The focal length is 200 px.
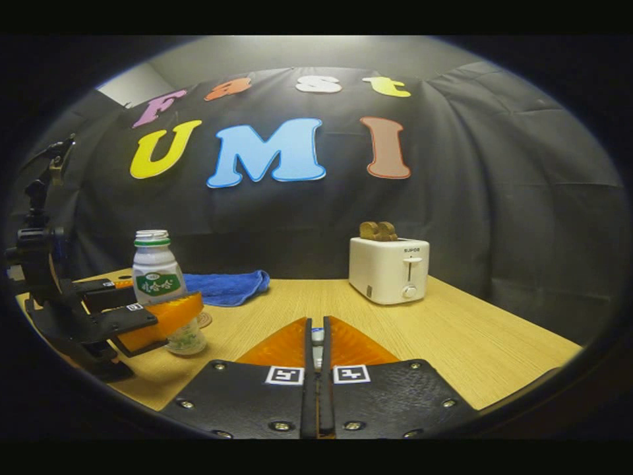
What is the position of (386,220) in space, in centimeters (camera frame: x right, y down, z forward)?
(22.0, -6.3, 60.3)

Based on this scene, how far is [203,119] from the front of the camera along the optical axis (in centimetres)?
51.8

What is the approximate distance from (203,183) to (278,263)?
389 mm

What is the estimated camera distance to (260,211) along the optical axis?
22.58 inches

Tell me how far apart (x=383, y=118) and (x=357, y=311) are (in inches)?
28.71

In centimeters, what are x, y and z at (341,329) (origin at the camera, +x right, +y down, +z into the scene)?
(1.7, 6.6, 11.4)

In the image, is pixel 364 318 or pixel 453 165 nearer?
pixel 364 318

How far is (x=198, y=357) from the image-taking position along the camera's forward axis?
0.600 feet

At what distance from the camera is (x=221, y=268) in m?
0.589

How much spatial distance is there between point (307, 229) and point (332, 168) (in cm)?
22.9

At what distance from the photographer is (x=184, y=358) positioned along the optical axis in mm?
170

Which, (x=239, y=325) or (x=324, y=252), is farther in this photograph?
(x=324, y=252)

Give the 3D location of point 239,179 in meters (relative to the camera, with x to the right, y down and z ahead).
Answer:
(-0.230, -0.208, 0.555)

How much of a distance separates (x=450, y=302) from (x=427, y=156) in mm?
563

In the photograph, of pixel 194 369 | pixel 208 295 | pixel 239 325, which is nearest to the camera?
pixel 194 369

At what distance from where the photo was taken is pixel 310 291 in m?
0.514

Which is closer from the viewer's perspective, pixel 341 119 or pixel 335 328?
pixel 335 328

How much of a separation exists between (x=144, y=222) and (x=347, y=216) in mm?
744

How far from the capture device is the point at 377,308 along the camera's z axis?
1.290ft

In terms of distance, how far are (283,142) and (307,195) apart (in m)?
0.217

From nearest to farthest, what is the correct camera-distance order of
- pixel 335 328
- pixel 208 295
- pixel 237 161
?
pixel 335 328, pixel 208 295, pixel 237 161

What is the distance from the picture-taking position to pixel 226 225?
1.875 ft

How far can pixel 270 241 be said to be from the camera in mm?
589
